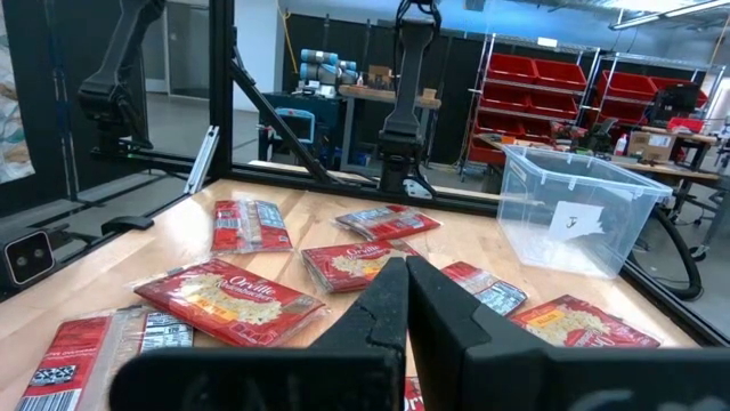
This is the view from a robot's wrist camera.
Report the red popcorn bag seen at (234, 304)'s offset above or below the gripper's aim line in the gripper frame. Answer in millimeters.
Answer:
Down: 156 mm.
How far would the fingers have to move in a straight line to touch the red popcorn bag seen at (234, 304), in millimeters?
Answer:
About 291 mm.
